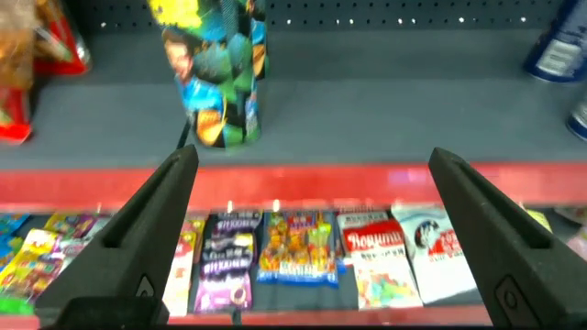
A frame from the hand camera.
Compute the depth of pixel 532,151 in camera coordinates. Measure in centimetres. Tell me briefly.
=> About 28.5 centimeters from the camera.
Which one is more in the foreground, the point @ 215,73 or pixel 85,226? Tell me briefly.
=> The point @ 215,73 is the nearer one.
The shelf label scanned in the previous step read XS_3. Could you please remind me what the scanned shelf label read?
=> The scanned shelf label read XS_3.
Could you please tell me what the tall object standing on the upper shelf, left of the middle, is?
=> It is a tall package with a busy, multicoloured pattern.
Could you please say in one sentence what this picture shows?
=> It shows two dark gripper fingers in front of store-style shelves holding colourful snack and candy packets.
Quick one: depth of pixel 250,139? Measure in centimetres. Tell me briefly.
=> Somewhere near 28.9 centimeters.
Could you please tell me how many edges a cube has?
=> A cube has twelve edges.
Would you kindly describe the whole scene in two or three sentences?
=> A gripper with two dark fingers faces a set of grey shelves with red front edges. The lower shelf holds a row of colourful packets, while the upper shelf has a tall multicoloured package near the middle-left, red packaging at the left and dark blue containers at the right. A dark panel with small holes is visible at the back.
